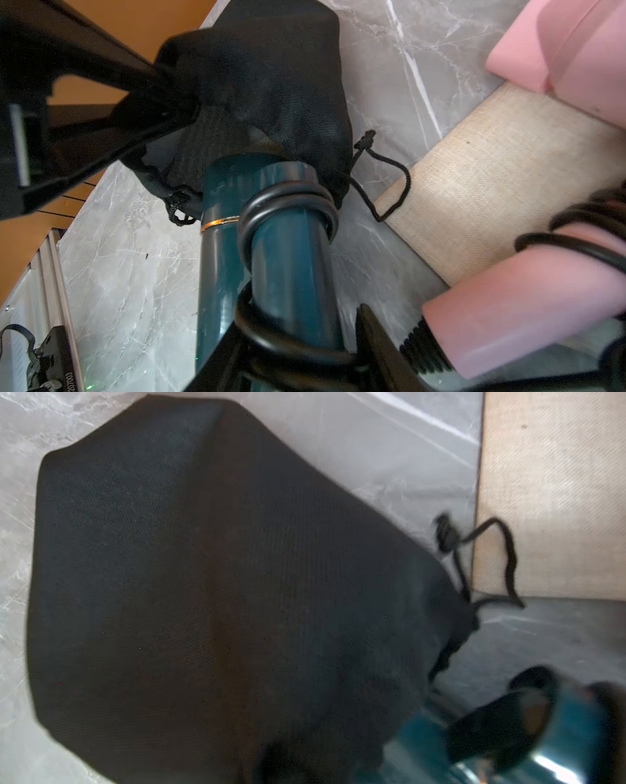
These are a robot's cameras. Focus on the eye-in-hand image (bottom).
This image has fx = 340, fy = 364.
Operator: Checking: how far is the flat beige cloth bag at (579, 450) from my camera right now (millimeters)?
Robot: 172 mm
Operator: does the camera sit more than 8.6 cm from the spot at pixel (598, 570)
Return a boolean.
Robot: true
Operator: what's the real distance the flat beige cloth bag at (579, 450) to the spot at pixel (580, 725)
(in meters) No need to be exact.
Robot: 0.14 m
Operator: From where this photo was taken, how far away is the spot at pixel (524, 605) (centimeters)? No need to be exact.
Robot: 18 cm
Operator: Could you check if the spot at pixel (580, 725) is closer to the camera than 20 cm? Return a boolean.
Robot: true
